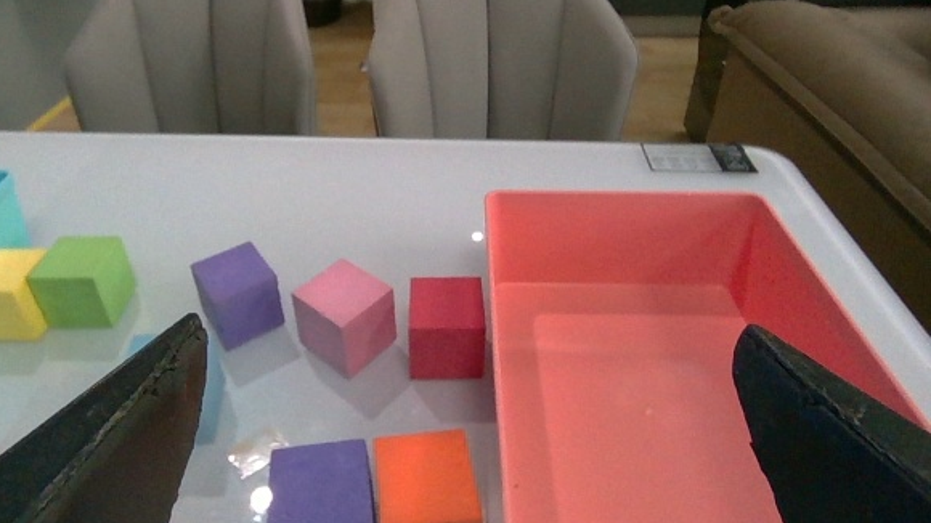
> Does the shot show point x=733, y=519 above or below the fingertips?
below
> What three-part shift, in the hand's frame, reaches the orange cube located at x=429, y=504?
left 0.00 m / down 0.27 m / forward 0.16 m
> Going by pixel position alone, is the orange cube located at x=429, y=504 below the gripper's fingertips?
yes
